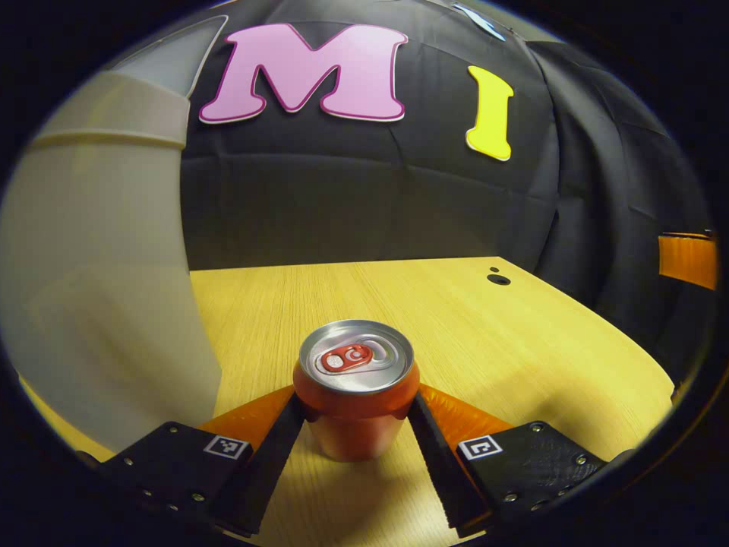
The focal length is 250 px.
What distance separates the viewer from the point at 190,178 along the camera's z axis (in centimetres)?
31.5

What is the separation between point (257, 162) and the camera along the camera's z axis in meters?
0.342

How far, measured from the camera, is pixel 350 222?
18.32 inches

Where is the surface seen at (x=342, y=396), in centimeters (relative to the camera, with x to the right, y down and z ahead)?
(-0.9, 6.0, 9.1)

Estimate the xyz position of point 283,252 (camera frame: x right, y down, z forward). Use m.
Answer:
(-0.160, -0.048, 0.459)

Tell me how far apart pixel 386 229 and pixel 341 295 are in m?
0.198

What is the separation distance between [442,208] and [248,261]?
43.1cm

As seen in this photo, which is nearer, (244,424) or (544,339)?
(244,424)

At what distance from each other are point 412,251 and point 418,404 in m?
0.469

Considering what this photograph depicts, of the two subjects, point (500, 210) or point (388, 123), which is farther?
point (500, 210)

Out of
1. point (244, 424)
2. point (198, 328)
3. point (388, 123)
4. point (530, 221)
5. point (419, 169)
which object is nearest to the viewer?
point (244, 424)

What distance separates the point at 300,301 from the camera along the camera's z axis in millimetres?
369

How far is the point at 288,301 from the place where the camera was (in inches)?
14.46

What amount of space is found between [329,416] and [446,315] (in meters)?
0.300

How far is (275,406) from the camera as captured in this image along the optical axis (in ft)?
0.334

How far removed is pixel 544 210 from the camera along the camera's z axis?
582 millimetres

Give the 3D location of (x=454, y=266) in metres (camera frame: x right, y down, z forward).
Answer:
(0.213, -0.020, 0.547)

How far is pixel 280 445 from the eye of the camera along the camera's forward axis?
7.7 centimetres

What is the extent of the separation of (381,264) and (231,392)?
15.90 inches

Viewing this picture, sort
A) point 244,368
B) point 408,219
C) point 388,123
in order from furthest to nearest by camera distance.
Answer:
point 408,219 > point 388,123 > point 244,368

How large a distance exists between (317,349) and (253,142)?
0.395 meters

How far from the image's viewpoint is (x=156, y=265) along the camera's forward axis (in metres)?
0.118

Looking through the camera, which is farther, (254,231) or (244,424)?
(254,231)
